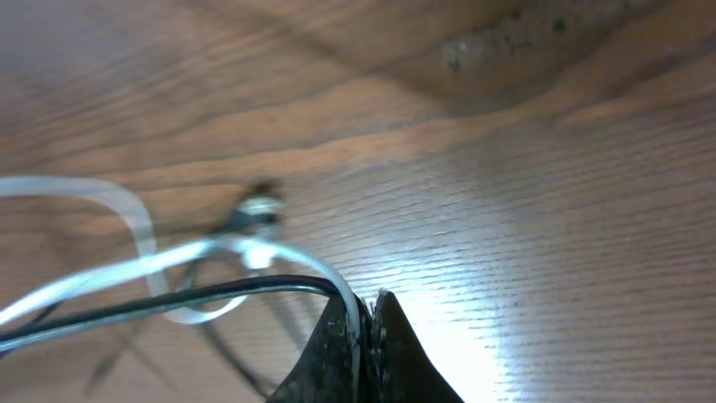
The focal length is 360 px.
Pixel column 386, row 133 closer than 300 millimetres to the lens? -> yes
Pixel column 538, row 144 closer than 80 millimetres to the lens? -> no
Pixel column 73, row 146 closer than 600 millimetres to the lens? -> yes
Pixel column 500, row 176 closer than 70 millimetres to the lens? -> no
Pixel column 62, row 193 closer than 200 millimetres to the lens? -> no
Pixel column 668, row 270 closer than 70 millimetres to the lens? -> no
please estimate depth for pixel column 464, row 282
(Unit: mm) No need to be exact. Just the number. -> 186
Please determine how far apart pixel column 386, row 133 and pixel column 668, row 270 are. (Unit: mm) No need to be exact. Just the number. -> 140
